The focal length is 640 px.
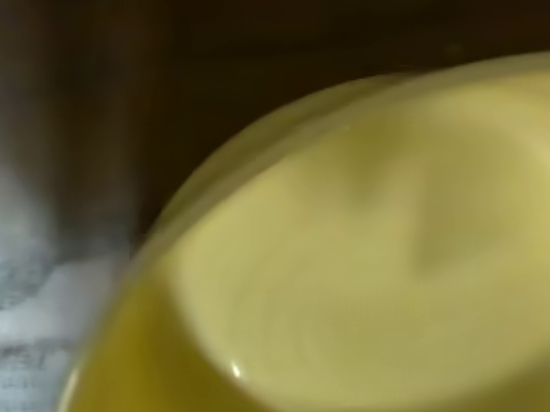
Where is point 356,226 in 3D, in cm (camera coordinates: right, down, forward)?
(1.5, 0.4, 12.6)

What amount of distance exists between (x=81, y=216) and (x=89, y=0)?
1.46 inches

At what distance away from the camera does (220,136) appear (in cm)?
11.3

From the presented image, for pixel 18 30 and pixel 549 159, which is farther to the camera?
pixel 549 159

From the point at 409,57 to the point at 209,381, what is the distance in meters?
0.072

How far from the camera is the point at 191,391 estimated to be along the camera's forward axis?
4.90 inches

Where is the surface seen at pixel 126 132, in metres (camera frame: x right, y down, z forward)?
(-0.026, -0.013, 0.109)

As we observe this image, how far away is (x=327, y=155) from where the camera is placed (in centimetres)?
11.8

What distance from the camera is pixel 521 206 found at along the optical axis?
130 millimetres

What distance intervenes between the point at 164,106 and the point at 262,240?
3.2 centimetres

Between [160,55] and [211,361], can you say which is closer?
[160,55]

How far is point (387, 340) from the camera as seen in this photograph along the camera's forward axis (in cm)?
13.8

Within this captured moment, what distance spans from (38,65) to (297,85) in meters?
0.044

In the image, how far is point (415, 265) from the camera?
0.132 m

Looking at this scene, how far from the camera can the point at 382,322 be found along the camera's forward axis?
0.445 feet

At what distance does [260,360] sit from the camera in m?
0.133

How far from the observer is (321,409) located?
0.455 ft

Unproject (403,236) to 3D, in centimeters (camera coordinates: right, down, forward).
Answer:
(2.5, 0.6, 12.9)

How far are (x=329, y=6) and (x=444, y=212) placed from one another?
0.150 feet

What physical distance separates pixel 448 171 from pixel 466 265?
2.2 centimetres
